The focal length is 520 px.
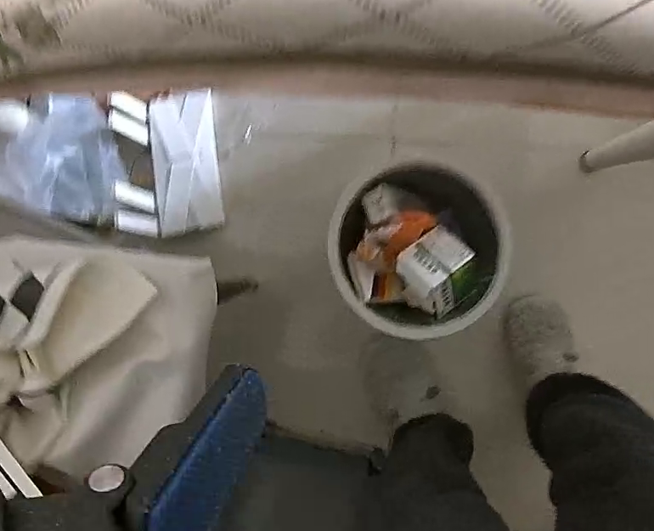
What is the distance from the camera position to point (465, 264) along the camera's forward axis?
0.686 meters

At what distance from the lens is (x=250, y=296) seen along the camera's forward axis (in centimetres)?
98.0

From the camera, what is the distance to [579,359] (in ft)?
3.064

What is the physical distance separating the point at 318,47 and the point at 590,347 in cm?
89.3

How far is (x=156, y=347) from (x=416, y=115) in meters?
0.659

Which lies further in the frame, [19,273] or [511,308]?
[511,308]

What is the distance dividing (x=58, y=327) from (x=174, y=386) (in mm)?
141

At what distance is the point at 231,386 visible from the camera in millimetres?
114

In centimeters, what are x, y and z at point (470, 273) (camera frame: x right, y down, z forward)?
(19.7, 1.1, 70.4)

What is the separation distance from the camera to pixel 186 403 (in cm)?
56.3

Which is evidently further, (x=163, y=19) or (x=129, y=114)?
(x=129, y=114)

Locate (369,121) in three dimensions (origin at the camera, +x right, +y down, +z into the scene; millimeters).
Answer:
(75, -268, 957)

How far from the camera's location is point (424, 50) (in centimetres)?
25.7

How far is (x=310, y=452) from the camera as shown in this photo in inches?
36.18

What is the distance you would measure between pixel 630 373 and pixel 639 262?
0.235m

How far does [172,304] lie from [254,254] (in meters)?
0.450

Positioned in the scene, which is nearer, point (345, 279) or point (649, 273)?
point (345, 279)

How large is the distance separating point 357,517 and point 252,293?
17.50 inches

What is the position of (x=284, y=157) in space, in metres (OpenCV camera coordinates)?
(-0.085, -0.198, 0.970)

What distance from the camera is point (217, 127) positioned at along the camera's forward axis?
97.7 centimetres

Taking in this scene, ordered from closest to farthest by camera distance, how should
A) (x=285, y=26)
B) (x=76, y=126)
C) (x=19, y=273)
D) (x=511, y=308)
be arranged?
(x=285, y=26) < (x=19, y=273) < (x=76, y=126) < (x=511, y=308)

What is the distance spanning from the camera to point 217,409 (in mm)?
107

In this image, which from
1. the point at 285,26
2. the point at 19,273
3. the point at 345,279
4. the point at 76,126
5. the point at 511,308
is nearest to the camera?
the point at 285,26
